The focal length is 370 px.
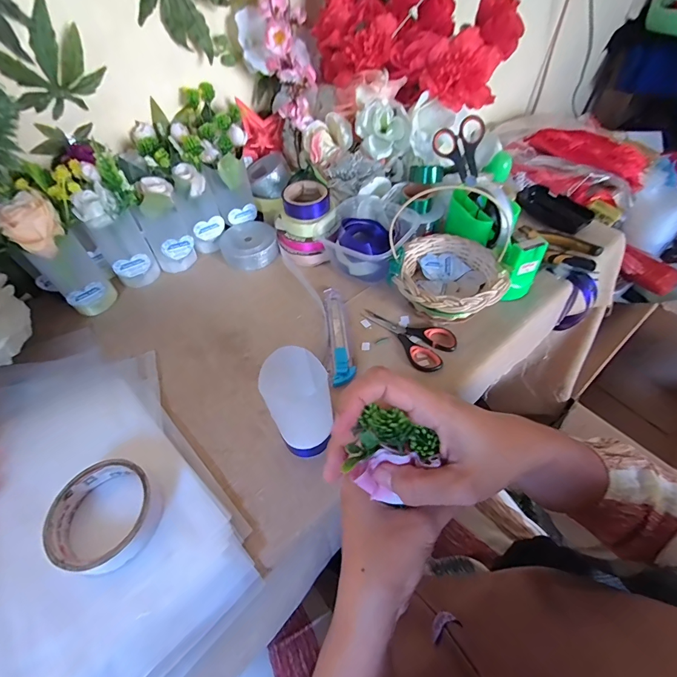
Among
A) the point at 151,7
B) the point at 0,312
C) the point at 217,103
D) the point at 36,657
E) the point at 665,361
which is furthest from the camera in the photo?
the point at 665,361

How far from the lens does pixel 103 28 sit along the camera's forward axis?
42.4cm

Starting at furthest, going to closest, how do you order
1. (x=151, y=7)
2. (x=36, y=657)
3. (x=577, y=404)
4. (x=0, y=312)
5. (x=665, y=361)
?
(x=665, y=361) → (x=577, y=404) → (x=151, y=7) → (x=0, y=312) → (x=36, y=657)

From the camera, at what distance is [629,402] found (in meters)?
0.870

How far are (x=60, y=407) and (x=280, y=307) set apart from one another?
26.6cm

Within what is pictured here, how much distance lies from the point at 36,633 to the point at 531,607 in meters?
0.382

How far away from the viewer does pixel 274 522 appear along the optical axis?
1.089ft

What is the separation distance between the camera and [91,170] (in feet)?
1.411

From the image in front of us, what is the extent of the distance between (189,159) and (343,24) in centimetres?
27.1

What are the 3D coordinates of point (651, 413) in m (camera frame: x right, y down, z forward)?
(0.715, 0.172, 0.852)

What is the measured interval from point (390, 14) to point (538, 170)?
54.4 centimetres

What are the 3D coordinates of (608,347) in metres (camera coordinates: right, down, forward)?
(0.625, 0.020, 0.863)

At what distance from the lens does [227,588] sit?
305 mm

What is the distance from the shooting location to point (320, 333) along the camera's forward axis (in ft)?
1.487

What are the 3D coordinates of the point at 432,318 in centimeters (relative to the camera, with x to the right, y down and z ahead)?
(11.4, -2.5, 45.4)

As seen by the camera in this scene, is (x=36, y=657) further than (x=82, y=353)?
No

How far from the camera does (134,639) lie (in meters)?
0.282

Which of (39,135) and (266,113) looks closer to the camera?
(39,135)

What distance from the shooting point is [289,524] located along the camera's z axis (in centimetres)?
33.1

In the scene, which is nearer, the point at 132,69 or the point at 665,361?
the point at 132,69

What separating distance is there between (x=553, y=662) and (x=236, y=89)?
2.372 feet

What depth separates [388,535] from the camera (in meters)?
0.230

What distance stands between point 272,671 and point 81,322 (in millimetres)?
456
